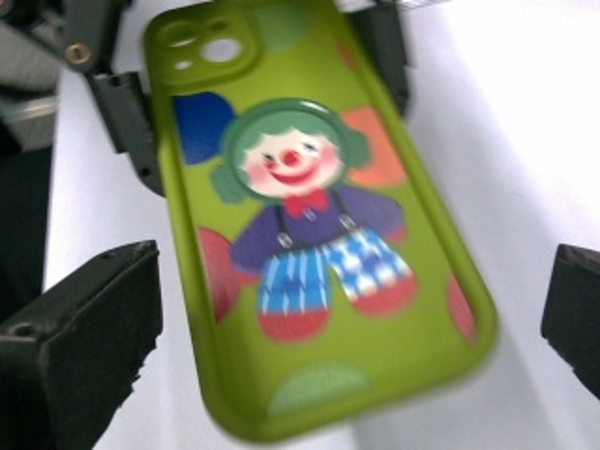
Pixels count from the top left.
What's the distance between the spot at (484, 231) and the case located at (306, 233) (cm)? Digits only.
12.6
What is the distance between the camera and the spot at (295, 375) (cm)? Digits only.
10.6
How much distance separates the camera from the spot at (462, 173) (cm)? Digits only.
22.2
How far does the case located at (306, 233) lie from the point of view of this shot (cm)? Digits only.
12.1
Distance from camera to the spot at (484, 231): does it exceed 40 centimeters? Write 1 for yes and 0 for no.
0
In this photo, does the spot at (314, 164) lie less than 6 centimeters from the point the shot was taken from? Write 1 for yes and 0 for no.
0
